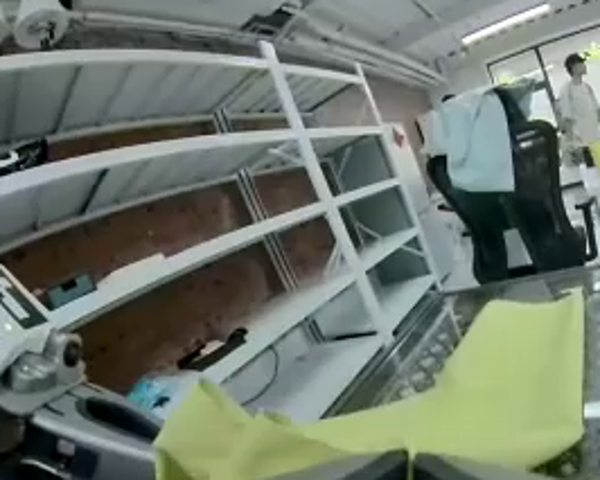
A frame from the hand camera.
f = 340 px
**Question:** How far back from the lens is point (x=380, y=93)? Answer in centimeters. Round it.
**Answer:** The depth is 422 centimeters.

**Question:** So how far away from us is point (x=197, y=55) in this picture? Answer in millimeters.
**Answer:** Estimated at 1557 millimeters.

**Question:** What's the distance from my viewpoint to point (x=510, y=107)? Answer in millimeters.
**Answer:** It's 1020 millimeters away.

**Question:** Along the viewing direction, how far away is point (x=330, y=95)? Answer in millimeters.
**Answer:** It's about 2744 millimeters away.

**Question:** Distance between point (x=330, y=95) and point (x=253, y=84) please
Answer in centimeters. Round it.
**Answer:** Somewhere around 84 centimeters.

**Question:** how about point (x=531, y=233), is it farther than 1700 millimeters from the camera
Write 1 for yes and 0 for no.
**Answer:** 0

